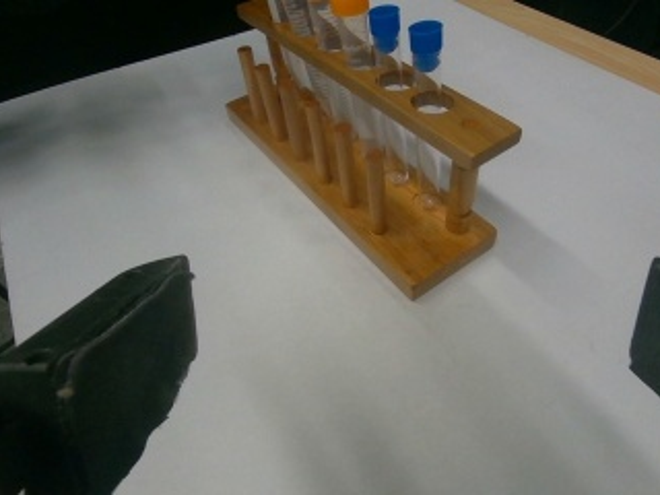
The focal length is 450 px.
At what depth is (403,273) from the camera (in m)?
0.247

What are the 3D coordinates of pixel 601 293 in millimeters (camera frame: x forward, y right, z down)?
(240, 153, 26)

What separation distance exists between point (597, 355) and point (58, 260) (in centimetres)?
32.6

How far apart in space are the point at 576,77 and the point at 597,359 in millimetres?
288

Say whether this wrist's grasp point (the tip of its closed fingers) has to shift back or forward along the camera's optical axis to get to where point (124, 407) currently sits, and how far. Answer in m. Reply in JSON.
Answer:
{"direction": "back", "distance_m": 0.045}

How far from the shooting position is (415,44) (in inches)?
8.24

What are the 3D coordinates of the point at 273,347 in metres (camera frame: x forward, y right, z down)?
(0.242, -0.030, 0.053)

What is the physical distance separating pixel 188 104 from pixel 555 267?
13.41 inches

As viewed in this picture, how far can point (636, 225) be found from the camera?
0.270m

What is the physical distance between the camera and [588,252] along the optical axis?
0.261 metres

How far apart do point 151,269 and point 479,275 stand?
0.704ft

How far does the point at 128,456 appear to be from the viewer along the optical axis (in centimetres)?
6.8

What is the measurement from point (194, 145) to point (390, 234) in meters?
0.196

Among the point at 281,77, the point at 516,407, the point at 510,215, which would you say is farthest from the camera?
the point at 281,77

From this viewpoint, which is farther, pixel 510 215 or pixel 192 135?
pixel 192 135

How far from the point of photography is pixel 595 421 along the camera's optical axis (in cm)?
19.7

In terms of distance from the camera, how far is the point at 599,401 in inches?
7.96

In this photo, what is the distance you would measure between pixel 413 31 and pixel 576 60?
0.292m

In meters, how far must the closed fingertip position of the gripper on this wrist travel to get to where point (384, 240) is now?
0.155

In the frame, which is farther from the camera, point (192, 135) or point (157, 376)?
point (192, 135)

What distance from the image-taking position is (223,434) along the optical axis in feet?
0.705

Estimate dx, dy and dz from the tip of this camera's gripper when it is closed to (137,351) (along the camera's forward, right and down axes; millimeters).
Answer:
(-44, -46, 9)

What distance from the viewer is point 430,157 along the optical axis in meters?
0.252

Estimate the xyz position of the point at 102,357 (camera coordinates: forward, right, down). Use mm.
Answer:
(60, -29, 14)

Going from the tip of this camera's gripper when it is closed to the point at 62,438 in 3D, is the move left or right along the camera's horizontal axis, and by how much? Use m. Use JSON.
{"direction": "left", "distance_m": 0.050}

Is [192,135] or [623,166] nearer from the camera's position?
[623,166]

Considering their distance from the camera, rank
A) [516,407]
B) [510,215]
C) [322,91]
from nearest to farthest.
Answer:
[516,407] < [510,215] < [322,91]
